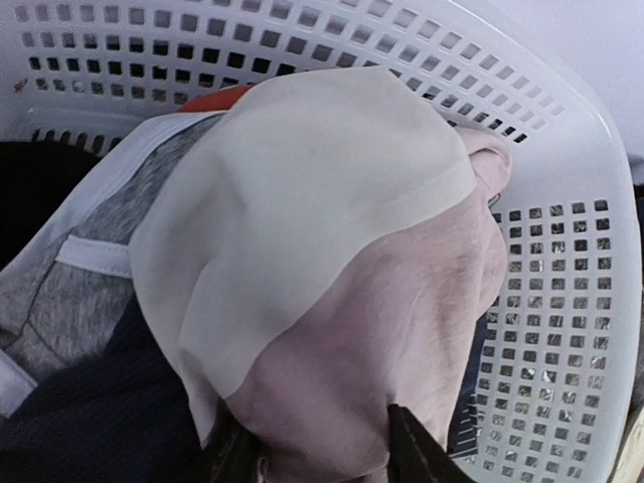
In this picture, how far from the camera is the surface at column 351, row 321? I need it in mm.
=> Maybe 79 millimeters.
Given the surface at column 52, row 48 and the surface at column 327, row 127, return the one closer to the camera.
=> The surface at column 327, row 127 is closer.
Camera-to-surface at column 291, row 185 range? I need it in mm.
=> Approximately 77 millimeters.
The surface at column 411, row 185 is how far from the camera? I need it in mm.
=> Around 82 millimeters.
